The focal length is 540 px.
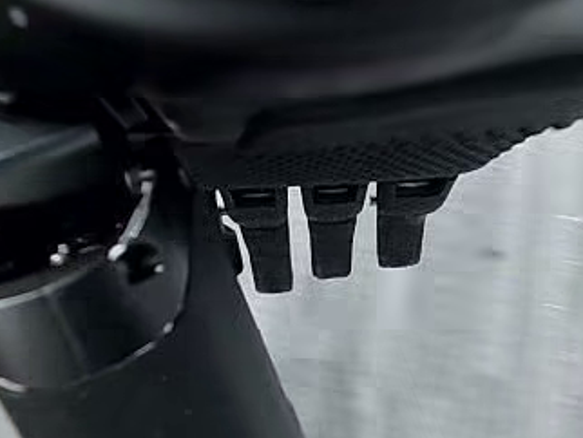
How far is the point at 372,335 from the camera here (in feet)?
1.923

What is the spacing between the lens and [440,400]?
1.856 feet

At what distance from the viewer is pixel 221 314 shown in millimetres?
79

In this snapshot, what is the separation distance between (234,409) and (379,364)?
0.521m

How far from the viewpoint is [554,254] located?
2.068ft

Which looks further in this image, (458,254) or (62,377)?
(458,254)

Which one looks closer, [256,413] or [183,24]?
[183,24]

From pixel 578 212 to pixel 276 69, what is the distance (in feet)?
2.213

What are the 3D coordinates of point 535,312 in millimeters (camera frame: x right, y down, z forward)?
(264, 103, 606)

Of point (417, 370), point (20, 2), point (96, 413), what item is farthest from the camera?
point (417, 370)

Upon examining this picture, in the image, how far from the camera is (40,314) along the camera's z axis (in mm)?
63

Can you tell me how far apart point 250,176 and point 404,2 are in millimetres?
33

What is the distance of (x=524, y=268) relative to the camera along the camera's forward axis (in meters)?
0.622

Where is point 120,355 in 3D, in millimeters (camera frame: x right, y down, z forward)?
(-22, 18, 68)

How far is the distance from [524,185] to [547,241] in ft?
0.228

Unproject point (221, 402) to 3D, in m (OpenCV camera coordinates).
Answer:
(-0.010, 0.027, 0.079)

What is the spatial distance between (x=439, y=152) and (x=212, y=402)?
0.153ft

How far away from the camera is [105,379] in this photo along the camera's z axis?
68mm

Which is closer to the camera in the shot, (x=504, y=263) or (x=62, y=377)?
(x=62, y=377)

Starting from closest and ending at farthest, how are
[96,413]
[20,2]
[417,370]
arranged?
[20,2]
[96,413]
[417,370]

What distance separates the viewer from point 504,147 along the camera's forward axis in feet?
0.250

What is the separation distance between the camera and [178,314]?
7.2cm

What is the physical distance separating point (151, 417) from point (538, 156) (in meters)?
0.676
